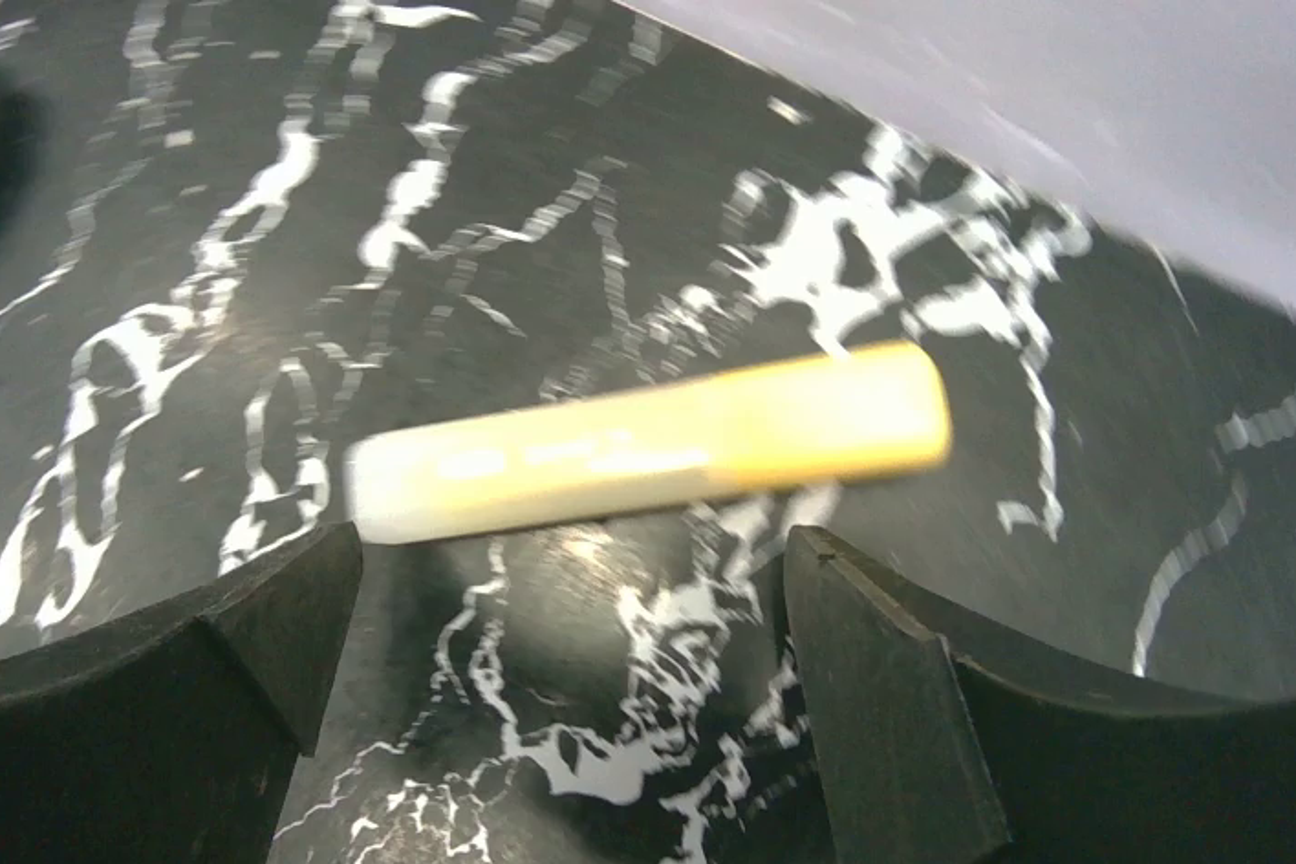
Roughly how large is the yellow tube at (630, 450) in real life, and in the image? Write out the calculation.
True size ~ 12.2 cm
Edges: (351, 497), (943, 399)
Size in the image = sqrt((943 - 351)**2 + (497 - 399)**2) = 600 px
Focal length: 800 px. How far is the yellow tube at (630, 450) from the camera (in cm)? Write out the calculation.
Depth = focal length * true size / size in the image = 800 * 12.2 / 600 = 16.3 cm
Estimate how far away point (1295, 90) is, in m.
0.131
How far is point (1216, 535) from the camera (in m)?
0.153
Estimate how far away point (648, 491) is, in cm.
15.8
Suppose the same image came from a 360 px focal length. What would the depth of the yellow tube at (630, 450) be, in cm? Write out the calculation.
Depth = focal length * true size / size in the image = 360 * 12.2 / 600 = 7.3 cm
